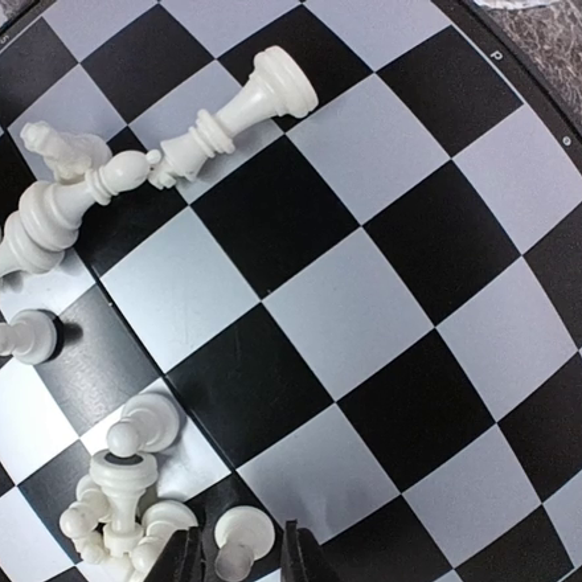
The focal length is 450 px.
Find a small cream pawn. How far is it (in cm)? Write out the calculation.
Pixel: (154, 415)
Endpoints: (137, 396), (147, 451)
Size in pixels = √((147 − 137)² + (451 − 396)²) = 56 px
Real size ≈ 1.4 cm
Distance = focal length × real size ÷ size in pixels = 450 × 1.4 ÷ 56 = 11.2 cm
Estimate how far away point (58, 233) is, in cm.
10.7
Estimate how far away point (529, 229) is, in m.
0.10
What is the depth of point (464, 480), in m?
0.11
